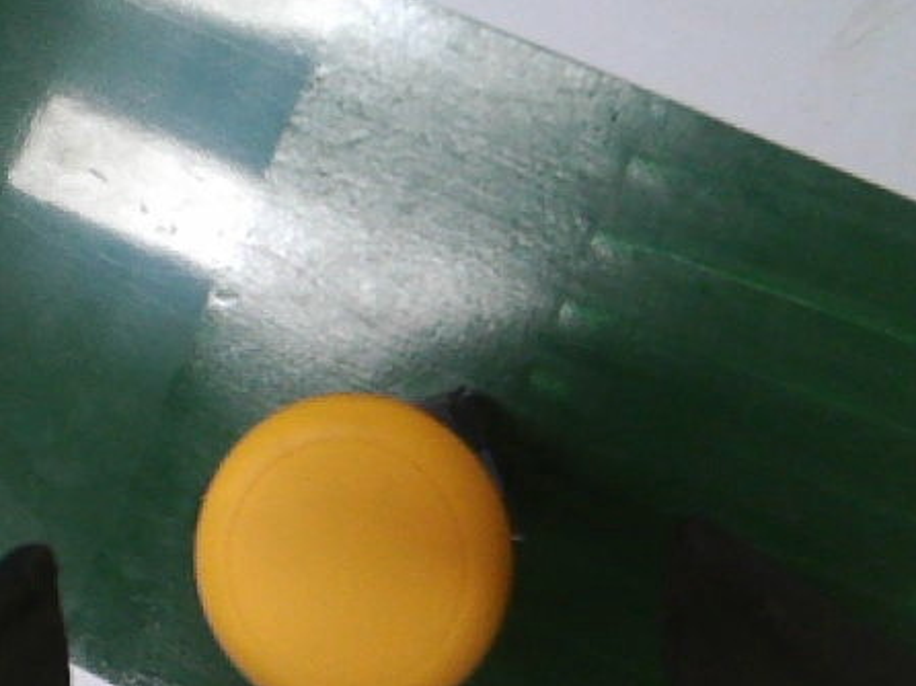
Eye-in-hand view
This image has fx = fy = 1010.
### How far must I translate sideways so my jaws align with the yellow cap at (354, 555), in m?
0.003 left

